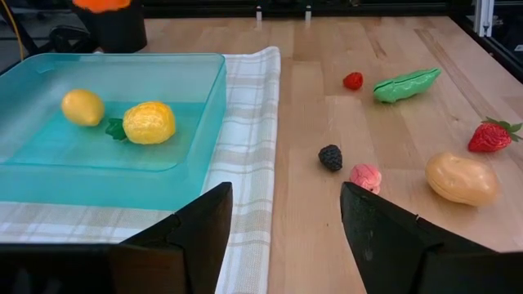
For a loop over y counting up from 0 in top-left-origin pixel coordinates, which is reached first, the yellow lemon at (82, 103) or the blackberry?
a. the yellow lemon b. the blackberry
a.
If I want to set a napkin beside the yellow lemon on the side facing the blackberry, which side of the yellow lemon is that in the image, right or left?
a. right b. left
a.
If I rotate the picture 270 degrees clockwise, is the gripper above or below the blackberry?
a. below b. above
a.
Suppose a robot must pull the yellow lemon, not push it, so it ends up further off-centre in the image. Which side of the yellow lemon should the gripper hold, left or right?
a. right b. left
b.
If the image were flipped top to bottom before planning, on which side, right or left, would the teal tupperware appear?
a. left b. right
a.
